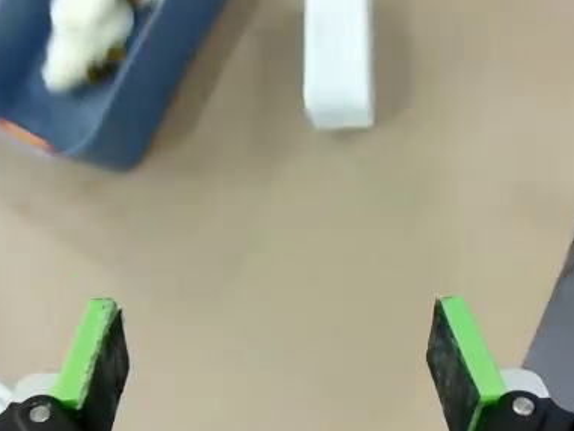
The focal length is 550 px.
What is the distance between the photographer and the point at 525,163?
0.42 m

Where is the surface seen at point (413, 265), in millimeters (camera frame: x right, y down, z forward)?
(100, 41, 427)

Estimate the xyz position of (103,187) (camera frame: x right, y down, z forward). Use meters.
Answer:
(-0.177, -0.025, 0.505)

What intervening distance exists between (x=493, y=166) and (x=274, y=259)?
0.20 metres

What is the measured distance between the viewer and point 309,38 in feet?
1.32

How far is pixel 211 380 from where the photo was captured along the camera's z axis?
45.1 centimetres

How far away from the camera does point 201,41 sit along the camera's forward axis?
1.642ft

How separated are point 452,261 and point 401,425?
0.14 metres

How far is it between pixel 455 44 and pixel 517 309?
0.766ft

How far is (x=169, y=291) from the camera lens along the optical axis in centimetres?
47.2

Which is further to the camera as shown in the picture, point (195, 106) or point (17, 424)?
point (195, 106)

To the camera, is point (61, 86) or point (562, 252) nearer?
point (562, 252)

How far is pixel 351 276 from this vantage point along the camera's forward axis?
43.7 centimetres

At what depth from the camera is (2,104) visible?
52.1 centimetres

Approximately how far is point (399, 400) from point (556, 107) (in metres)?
0.28

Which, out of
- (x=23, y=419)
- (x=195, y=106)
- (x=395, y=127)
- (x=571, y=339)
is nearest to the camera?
(x=23, y=419)

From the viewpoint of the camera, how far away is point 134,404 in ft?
1.52

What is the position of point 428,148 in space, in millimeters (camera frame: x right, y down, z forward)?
(117, -55, 438)

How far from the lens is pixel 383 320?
0.43m

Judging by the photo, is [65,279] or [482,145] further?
[65,279]

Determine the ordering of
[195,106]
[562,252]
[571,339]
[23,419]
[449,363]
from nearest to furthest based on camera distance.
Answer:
[23,419] < [449,363] < [562,252] < [195,106] < [571,339]

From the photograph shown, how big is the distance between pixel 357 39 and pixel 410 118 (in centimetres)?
8.9

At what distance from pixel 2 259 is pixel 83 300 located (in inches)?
4.60
